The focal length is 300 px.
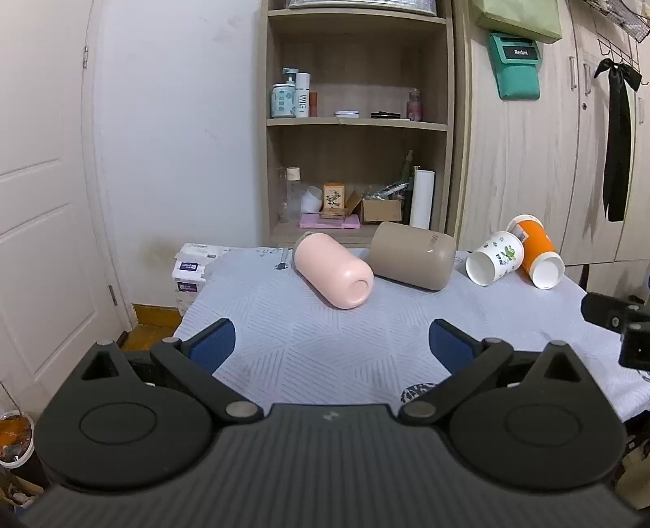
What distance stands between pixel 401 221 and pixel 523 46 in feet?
2.09

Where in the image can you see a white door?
(41, 203)

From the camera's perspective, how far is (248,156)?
1.07 metres

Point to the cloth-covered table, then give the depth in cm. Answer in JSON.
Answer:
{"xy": [325, 349], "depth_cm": 27.8}

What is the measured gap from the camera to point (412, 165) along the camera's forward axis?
98.0 cm

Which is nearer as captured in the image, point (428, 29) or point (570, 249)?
point (428, 29)

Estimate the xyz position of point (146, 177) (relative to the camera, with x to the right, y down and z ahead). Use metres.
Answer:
(-0.776, -0.313, 1.095)

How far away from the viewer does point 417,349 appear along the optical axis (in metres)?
0.28

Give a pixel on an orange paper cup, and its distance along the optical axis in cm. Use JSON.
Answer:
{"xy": [536, 252], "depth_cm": 38.9}

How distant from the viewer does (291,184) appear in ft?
2.96

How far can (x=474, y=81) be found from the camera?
1.926ft

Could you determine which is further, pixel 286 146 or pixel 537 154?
pixel 286 146

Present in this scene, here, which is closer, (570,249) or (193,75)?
(570,249)

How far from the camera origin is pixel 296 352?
0.27m

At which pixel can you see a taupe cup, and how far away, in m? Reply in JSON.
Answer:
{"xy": [414, 256], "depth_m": 0.368}

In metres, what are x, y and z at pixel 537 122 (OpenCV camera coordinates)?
(0.553, -0.341, 0.608)

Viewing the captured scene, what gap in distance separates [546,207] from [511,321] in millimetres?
585

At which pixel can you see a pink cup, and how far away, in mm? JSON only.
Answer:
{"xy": [333, 272], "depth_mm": 334}

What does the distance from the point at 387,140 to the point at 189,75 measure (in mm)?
802

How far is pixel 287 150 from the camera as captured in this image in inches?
39.04

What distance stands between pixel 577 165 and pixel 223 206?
49.43 inches

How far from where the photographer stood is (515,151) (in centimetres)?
64.5
